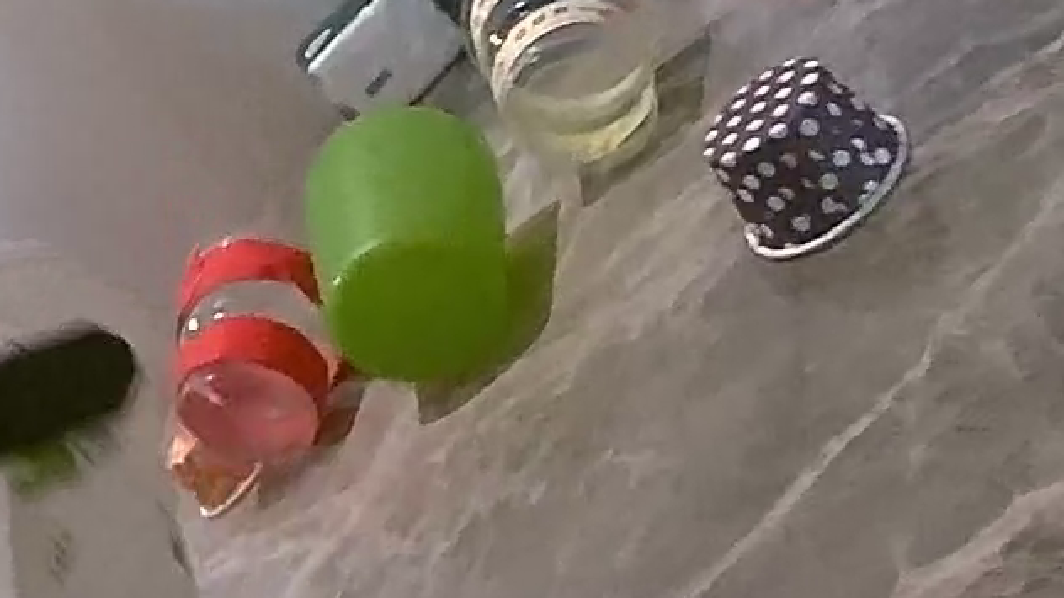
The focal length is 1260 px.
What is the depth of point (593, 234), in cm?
38.9
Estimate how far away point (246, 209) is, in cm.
88.2
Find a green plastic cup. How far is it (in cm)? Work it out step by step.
Location: (403, 187)
Endpoints: (311, 251), (504, 239)
Span in pixels = √((504 − 311)² + (251 − 239)²) = 193 px
Actual span ≈ 6.1 cm
Distance from the camera = focal length × actual span / span in pixels = 1260 × 6.1 / 193 = 39.8 cm
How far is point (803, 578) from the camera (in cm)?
21.9
